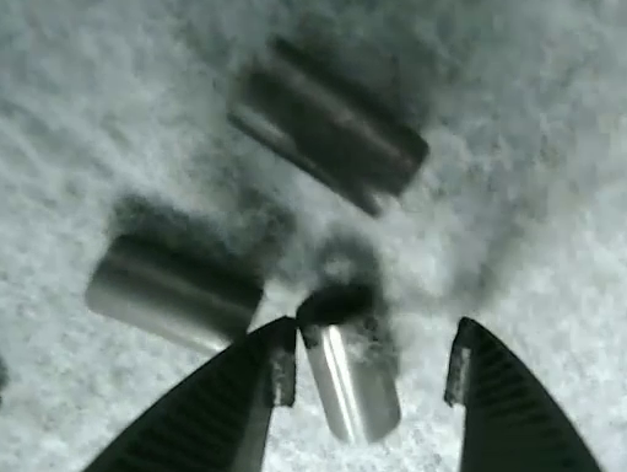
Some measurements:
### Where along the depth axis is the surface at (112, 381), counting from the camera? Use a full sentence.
The surface at (112, 381) has a depth from the camera of 0.146m.

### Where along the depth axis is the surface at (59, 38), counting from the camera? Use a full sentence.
The surface at (59, 38) has a depth from the camera of 0.111m.

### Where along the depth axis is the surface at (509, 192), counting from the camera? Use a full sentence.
The surface at (509, 192) has a depth from the camera of 0.114m.

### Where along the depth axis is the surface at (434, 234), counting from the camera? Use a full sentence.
The surface at (434, 234) has a depth from the camera of 0.119m.

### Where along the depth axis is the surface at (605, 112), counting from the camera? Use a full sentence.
The surface at (605, 112) has a depth from the camera of 0.105m.

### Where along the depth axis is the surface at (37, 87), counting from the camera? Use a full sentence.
The surface at (37, 87) has a depth from the camera of 0.115m.

